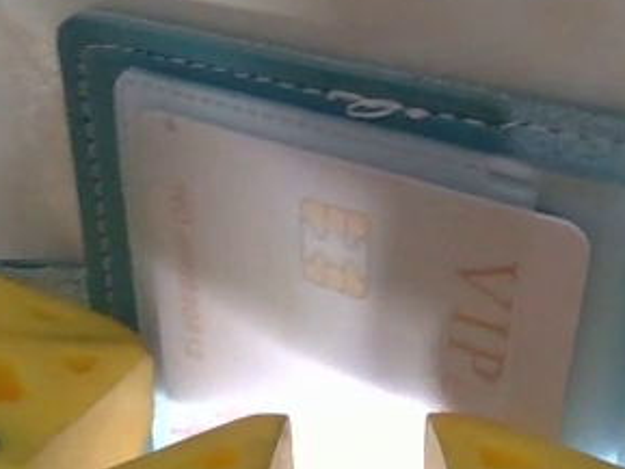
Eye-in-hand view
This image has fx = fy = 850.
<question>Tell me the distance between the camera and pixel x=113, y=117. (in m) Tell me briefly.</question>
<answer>Approximately 0.107 metres.</answer>
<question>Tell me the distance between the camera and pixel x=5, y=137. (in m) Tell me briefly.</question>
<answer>Approximately 0.128 metres.</answer>
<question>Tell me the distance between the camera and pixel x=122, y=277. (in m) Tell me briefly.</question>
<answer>Approximately 0.119 metres.</answer>
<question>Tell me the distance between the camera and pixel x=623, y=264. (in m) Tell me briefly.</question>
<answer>Approximately 0.083 metres.</answer>
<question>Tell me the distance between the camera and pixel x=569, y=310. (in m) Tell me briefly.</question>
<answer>Approximately 0.086 metres.</answer>
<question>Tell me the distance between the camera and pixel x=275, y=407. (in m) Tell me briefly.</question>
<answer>Approximately 0.114 metres.</answer>
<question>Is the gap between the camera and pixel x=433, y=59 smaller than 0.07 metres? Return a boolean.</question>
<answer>False</answer>
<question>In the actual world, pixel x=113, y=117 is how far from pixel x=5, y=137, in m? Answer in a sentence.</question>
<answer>That's roughly 0.029 metres.</answer>
